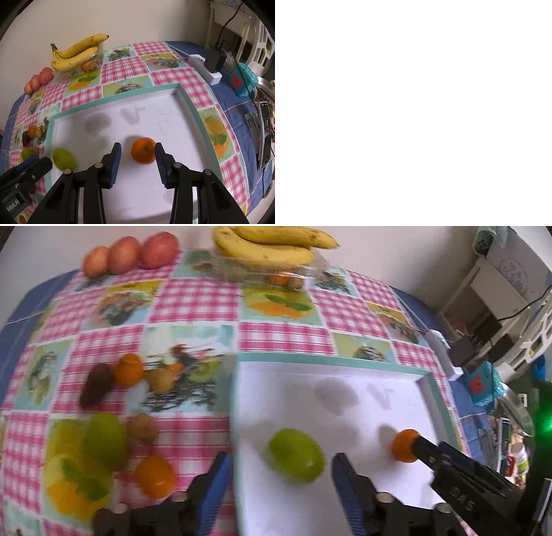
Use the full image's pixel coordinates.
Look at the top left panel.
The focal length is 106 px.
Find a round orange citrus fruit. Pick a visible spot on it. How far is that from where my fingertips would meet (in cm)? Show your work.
Where the fingertips would meet: at (138, 147), depth ≈ 12.9 cm
Round orange citrus fruit: at (143, 150), depth ≈ 13.4 cm
Ahead = object depth − fingertip depth = 13.4 − 12.9 = 0.5 cm
Right of the fingertips ≈ 0.8 cm
Down from the fingertips ≈ 0.6 cm
Total distance = √(ahead² + right² + down²) = √(0.5² + 0.8² + 0.6²) = 1.1 cm
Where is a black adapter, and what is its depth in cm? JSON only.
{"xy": [212, 69], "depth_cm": 20.1}
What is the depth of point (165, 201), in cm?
11.9
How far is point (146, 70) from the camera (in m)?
0.250
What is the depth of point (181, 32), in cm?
33.9
